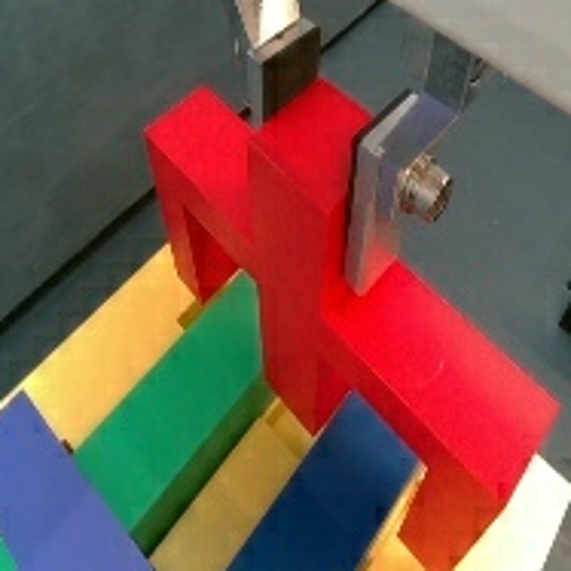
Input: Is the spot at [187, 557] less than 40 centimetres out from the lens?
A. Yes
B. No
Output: A.
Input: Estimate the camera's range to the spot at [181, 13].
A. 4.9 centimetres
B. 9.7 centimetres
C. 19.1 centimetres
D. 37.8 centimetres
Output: D.
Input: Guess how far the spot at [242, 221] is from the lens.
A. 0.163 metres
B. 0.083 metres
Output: A.
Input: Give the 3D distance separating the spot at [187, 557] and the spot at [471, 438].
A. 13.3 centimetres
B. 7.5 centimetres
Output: A.
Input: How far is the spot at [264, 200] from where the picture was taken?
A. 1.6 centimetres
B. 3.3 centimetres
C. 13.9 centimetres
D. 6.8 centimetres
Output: C.
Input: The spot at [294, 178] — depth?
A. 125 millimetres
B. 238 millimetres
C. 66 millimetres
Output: A.
